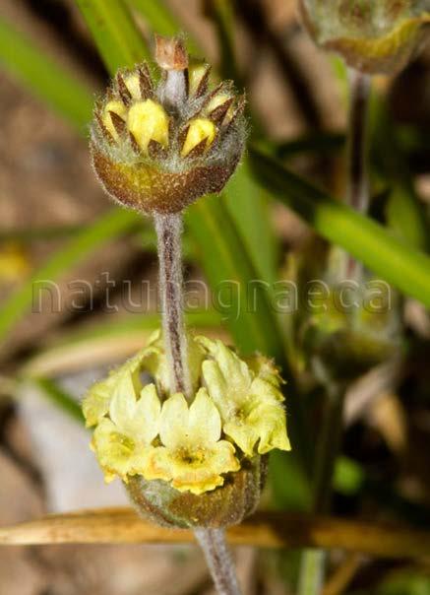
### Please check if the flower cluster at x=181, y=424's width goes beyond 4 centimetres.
no

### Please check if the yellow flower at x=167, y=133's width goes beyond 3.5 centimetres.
no

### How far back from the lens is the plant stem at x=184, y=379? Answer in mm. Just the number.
160

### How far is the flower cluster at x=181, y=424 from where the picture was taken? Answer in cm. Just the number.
15.8

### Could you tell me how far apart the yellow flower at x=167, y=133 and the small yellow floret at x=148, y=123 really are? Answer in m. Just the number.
0.002

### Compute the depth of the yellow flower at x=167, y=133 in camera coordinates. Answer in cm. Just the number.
14.3

